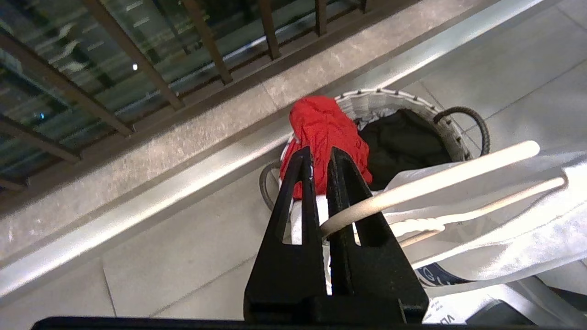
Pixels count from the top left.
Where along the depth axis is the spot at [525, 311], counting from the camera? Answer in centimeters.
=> I'd say 56.6 centimeters.
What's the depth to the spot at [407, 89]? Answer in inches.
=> Looks like 39.3 inches.
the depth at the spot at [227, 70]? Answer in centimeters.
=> It's about 67.2 centimeters away.
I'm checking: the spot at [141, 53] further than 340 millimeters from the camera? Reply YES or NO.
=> YES
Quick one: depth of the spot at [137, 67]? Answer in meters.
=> It's roughly 0.577 meters from the lens.
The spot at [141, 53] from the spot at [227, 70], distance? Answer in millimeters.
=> It comes to 184 millimeters.
